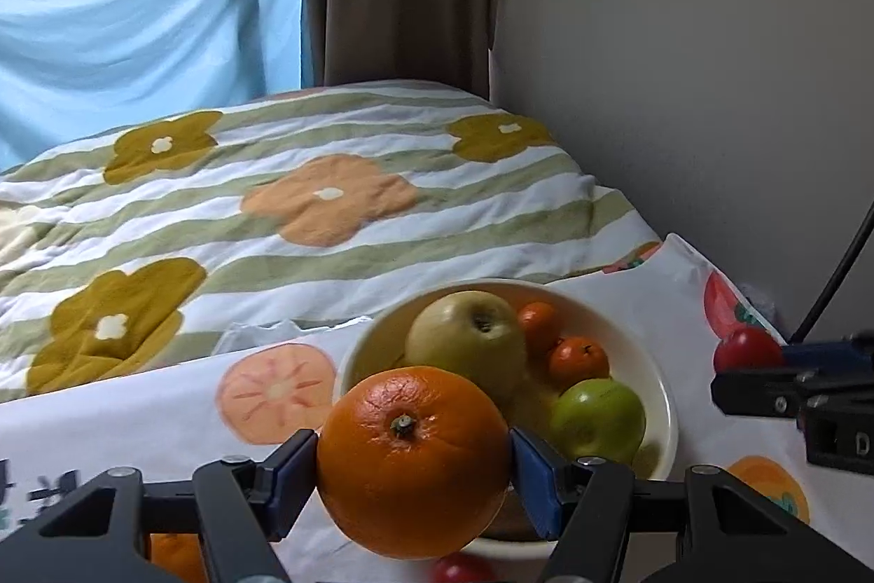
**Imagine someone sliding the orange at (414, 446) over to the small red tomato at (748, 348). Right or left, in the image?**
Right

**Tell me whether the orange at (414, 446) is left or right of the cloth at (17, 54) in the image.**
Right

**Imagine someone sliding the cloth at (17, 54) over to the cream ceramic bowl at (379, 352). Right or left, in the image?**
Right

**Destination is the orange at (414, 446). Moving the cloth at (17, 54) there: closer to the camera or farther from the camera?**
Closer

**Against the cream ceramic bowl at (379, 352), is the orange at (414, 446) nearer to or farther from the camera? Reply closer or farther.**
Closer

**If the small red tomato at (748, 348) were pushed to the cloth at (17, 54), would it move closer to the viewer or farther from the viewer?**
Farther

